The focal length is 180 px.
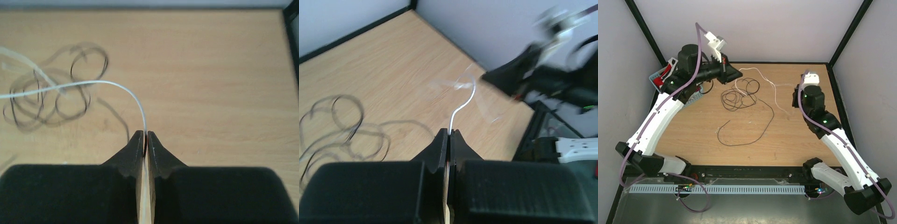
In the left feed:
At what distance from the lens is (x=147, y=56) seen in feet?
1.596

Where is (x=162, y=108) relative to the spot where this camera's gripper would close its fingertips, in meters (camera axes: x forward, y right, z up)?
(0.286, 0.035, 0.029)

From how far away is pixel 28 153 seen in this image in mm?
416

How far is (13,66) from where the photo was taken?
0.500 metres

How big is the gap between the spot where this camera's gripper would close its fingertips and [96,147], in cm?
29.5

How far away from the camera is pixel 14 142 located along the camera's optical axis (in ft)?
1.400

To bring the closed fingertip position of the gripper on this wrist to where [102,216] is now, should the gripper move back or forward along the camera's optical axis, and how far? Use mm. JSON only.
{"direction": "back", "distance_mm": 114}

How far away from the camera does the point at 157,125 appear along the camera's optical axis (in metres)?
0.422

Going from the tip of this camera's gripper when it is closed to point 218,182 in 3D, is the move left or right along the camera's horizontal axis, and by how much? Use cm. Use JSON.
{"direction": "right", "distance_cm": 1.7}

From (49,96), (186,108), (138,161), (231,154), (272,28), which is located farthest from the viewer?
(272,28)

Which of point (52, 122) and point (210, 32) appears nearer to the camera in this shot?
point (52, 122)

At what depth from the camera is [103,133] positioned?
16.64 inches

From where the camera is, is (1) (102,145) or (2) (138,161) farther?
(1) (102,145)

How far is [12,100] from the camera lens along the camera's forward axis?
0.465 metres

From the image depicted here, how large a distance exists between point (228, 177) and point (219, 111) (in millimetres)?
419

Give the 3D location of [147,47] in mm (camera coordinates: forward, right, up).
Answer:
(496, -9, 177)

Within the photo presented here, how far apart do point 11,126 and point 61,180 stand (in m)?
0.521

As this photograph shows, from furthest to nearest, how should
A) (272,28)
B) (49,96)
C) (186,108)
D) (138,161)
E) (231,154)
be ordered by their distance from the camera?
(272,28)
(49,96)
(186,108)
(231,154)
(138,161)

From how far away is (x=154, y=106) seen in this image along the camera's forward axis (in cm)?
43.8

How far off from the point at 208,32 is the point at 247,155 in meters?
0.337

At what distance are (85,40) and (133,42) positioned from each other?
0.453 feet

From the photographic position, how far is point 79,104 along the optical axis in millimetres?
451

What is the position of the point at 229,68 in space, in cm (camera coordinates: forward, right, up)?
(46.1, 19.8, 11.2)

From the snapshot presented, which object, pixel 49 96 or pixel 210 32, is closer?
pixel 49 96

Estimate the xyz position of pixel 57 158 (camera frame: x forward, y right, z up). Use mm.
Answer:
(409, -208, -102)

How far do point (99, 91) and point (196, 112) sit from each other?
24.1 centimetres

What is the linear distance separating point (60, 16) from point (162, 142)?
0.490m
